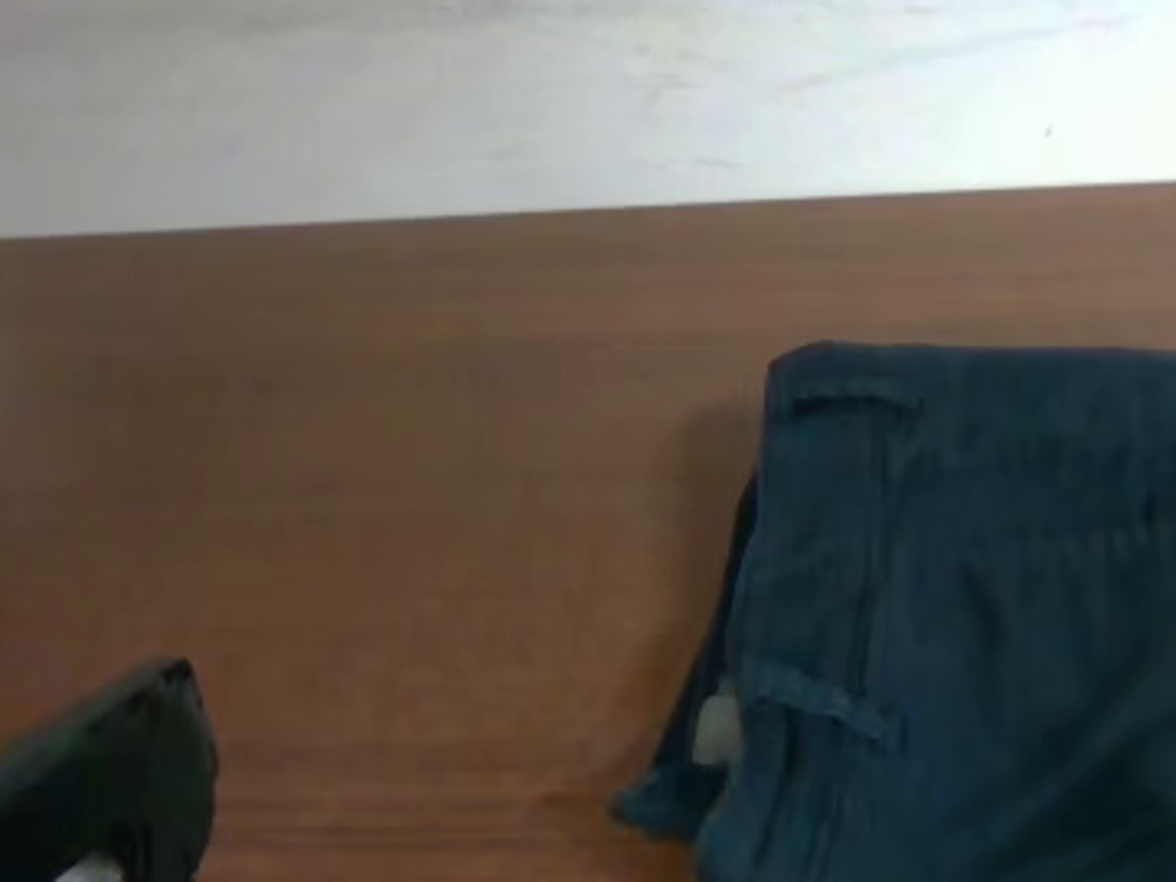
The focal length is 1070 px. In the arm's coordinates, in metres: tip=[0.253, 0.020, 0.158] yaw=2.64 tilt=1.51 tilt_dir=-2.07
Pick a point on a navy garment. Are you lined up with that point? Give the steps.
Navy garment: pixel (1050, 524)
Where the gripper would land if it went straight down: below the image
Error right in the image ≈ 0.099 m
Error up in the image ≈ 0.216 m
Image right, in the arm's axes = (cos(yaw), sin(yaw)) = (cos(2.64), sin(2.64)) = (-0.877, 0.481)
Image up, in the arm's axes = (-sin(yaw), cos(yaw)) = (-0.481, -0.877)
Move = error right × image right + error up × image up = 0.099 × (-0.877, 0.481) + 0.216 × (-0.481, -0.877) = (-0.191, -0.142) m
New position = tip + move = (0.253, 0.020) + (-0.191, -0.142) = (0.062, -0.122) m
Distance to move = √((-0.191)² + (-0.142)²) = 0.238 m
Lined up (within 0.02 m)? 0.238 ≥ 0.02, so no
